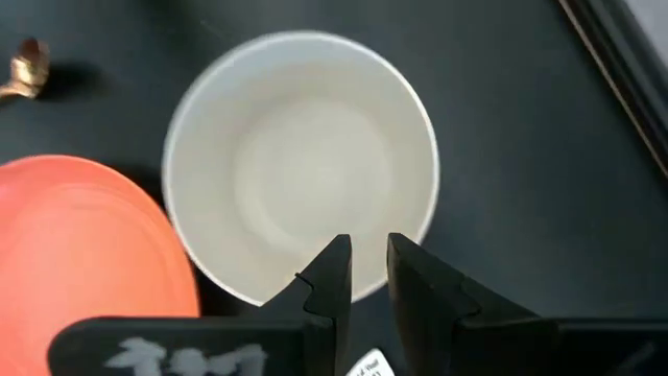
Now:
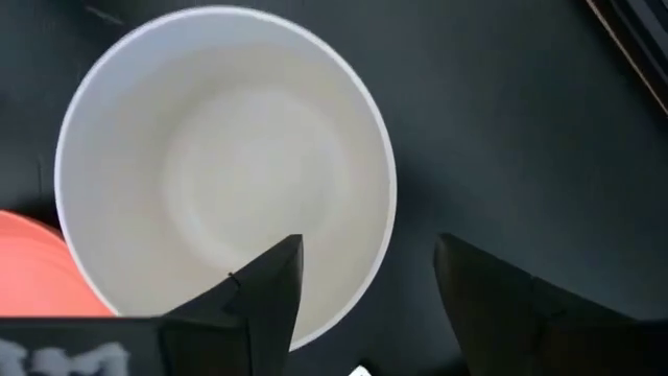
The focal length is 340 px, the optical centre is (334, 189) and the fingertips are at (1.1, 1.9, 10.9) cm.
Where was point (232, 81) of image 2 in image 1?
[305, 96]
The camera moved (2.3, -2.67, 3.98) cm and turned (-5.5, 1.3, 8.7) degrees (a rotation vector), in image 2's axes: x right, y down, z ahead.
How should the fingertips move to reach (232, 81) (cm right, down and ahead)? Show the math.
Match in image 1: (305, 96)
Lens distortion: small
Corrected for the turn = (305, 96) rotated by (5.5, -1.3, -8.7) degrees = (279, 66)
Disparity in x = 279 - 232 = 47 px
Pixels from centre = 279 - 334 = -55 px
Depth = (focal length * move right - pixels from centre * move ahead) / disparity = (340 * 2.3 - (-55) * 3.98) / 47 = (782 - (-218.9)) / 47 = 1000.9 / 47 = 21.3 cm
Right of the camera = (x - centre x) * depth / focal length = (232 - 334) * 21.3 / 340 = -6.4 cm
Down from the camera = (y - centre y) * depth / focal length = (81 - 189) * 21.3 / 340 = -6.8 cm
Offset = (right, down, depth) - fingertips = (-6.4, -6.8, 21.3) - (1.1, 1.9, 10.9) = (-7.5, -8.7, 10.4) cm
Would the fingertips close on that exact spot? no
